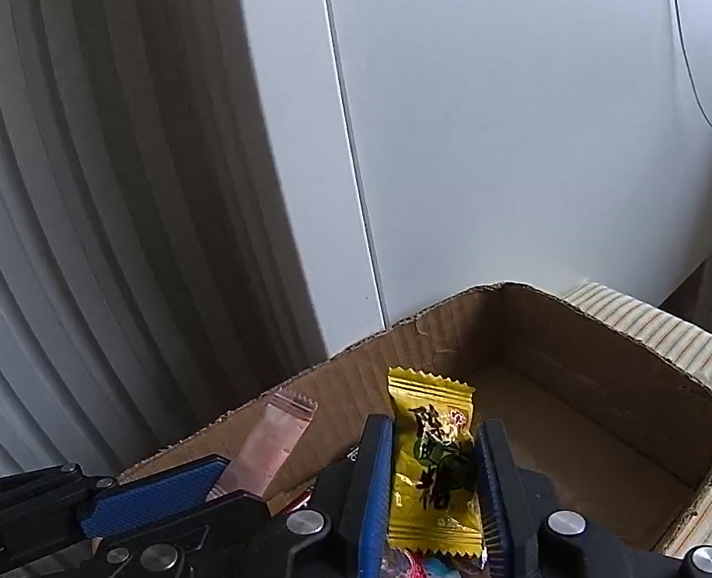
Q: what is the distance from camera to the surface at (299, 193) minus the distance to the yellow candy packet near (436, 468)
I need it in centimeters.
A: Around 10 centimeters deeper.
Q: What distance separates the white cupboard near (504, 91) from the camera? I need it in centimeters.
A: Roughly 25 centimeters.
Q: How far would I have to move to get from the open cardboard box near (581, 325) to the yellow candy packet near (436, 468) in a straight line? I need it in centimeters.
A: The distance is about 16 centimeters.
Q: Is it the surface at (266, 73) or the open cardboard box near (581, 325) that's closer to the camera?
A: The nearer one is the surface at (266, 73).
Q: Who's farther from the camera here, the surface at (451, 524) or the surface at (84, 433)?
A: The surface at (84, 433) is farther.
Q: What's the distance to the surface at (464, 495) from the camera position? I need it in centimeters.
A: It's about 10 centimeters away.
